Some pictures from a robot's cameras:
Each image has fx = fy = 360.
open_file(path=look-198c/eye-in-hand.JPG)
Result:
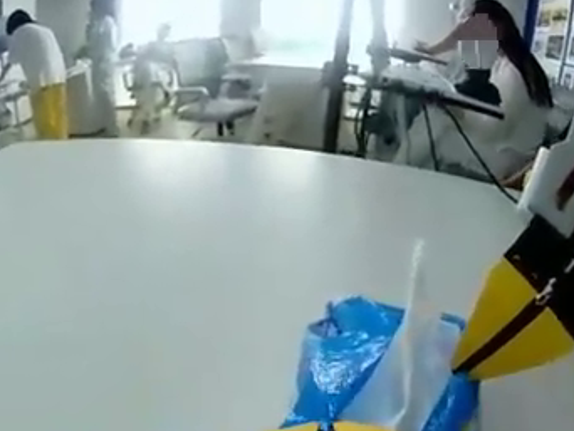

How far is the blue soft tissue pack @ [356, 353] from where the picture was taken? 0.13 m
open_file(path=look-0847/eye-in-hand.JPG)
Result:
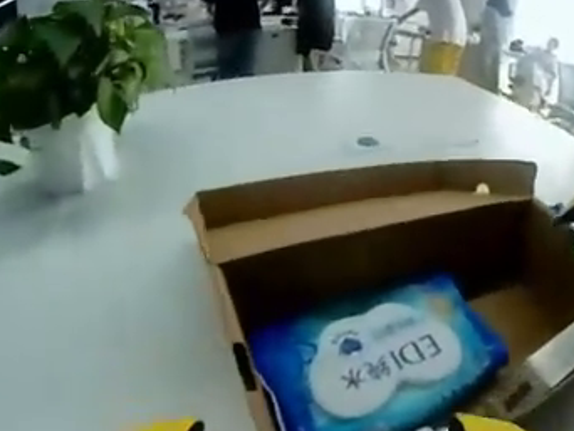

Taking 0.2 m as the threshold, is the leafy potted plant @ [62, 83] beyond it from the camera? Yes
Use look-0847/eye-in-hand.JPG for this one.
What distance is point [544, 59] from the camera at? 3.00 m
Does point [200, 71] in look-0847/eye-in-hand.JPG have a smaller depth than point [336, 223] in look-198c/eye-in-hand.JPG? No
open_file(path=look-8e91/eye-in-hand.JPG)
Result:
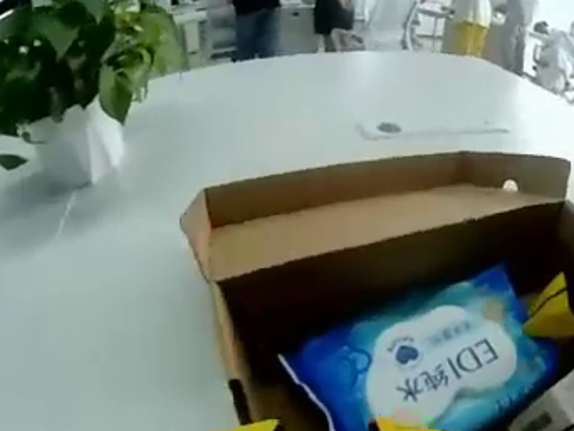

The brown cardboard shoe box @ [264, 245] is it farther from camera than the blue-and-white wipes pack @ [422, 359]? Yes
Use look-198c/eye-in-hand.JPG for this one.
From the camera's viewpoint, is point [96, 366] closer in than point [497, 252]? Yes
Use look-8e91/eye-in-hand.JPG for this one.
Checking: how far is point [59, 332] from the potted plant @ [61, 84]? 0.29 m
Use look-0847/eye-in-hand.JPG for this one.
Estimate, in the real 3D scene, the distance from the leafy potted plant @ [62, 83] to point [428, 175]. 0.49 m
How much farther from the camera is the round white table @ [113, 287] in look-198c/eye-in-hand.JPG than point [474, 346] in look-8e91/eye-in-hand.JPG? 0.05 m
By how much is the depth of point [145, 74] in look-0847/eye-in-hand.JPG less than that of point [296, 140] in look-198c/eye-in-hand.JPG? 1.97 m
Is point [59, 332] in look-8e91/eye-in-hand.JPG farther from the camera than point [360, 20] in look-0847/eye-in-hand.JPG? No
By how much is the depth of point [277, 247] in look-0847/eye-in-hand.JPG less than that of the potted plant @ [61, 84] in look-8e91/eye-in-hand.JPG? 0.13 m
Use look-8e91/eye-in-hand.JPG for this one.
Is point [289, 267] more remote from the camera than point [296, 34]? No
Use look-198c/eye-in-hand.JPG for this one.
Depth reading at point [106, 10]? 2.99 m
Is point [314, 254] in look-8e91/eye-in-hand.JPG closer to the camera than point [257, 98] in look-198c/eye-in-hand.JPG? Yes
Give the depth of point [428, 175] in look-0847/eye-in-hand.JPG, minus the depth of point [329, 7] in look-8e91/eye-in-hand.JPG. -2.05 m
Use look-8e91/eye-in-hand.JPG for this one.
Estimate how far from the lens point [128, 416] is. 0.21 m
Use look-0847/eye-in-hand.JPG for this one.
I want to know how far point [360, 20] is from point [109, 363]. 2.79 m
